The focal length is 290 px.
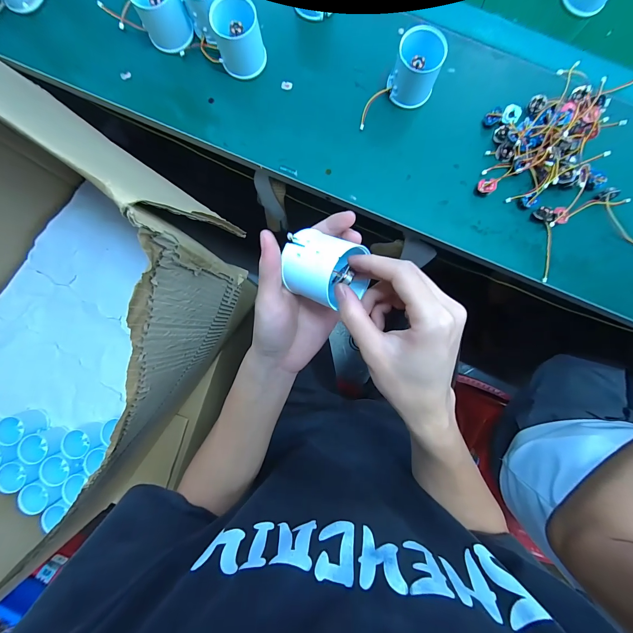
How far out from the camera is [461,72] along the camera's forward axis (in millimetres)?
370

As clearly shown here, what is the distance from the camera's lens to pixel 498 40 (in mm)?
374

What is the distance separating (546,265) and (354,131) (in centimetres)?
28.9

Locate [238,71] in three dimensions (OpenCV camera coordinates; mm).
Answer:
(-96, -301, 359)

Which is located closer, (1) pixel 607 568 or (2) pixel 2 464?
(1) pixel 607 568

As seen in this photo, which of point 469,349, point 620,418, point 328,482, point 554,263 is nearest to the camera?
point 328,482

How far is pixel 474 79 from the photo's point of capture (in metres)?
0.371

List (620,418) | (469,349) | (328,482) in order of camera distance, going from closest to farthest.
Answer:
(328,482), (620,418), (469,349)

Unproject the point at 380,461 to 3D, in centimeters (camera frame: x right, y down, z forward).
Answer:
(7.8, 17.8, 35.9)

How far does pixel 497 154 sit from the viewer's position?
0.358 m

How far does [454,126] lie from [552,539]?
0.525 metres

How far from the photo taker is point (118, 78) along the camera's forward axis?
364 mm

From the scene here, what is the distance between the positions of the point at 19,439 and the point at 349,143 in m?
0.730

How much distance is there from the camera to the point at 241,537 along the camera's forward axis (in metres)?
0.243

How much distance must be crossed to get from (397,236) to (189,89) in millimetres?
369

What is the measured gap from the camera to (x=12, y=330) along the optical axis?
1.820ft

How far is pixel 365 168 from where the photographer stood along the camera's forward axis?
0.366 metres

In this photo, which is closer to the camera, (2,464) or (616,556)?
(616,556)

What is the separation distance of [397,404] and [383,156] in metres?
0.307

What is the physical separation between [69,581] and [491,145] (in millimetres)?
584

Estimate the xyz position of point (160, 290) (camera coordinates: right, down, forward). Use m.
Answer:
(-0.143, -0.024, 0.269)

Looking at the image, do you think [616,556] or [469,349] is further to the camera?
[469,349]

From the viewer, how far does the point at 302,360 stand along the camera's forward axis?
0.274 m
